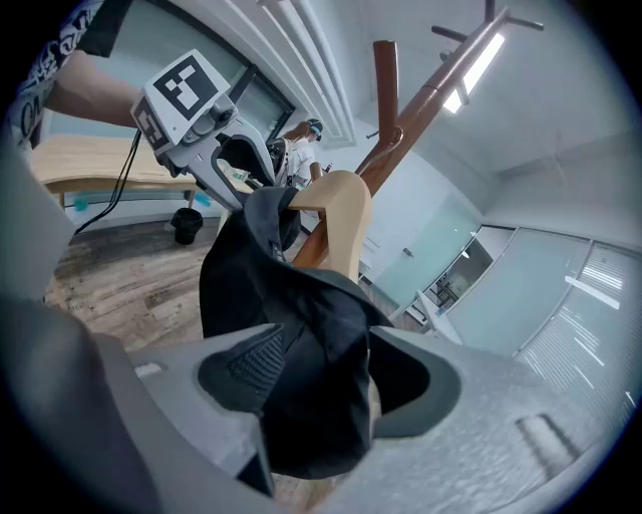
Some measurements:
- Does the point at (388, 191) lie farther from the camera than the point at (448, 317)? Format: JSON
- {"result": true}
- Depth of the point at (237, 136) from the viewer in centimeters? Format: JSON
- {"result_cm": 15}
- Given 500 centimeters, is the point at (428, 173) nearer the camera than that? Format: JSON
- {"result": true}
